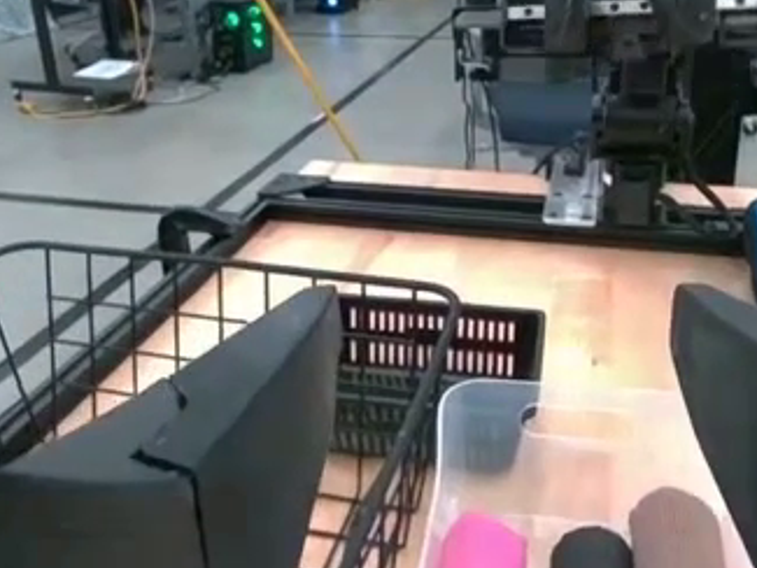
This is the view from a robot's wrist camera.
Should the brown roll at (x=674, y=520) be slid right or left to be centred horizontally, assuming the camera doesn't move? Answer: left
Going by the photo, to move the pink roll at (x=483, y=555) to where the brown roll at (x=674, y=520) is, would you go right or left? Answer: right
